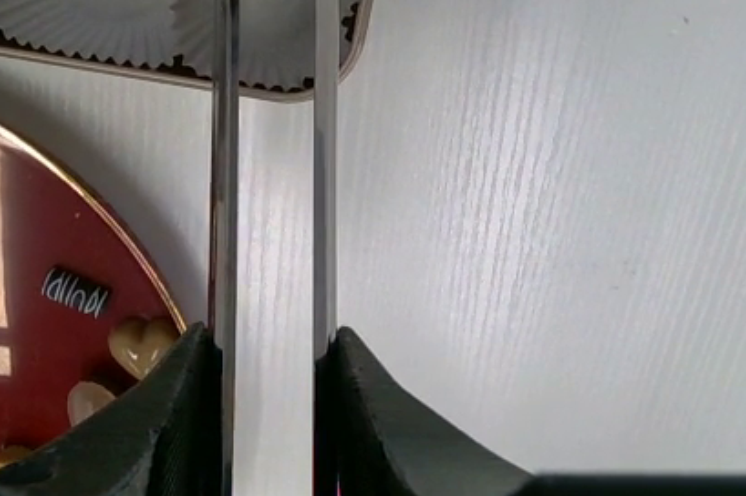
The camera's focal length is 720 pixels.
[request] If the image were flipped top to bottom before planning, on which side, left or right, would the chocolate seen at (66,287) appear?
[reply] left
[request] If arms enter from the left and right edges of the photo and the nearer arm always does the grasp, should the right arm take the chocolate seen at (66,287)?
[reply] no
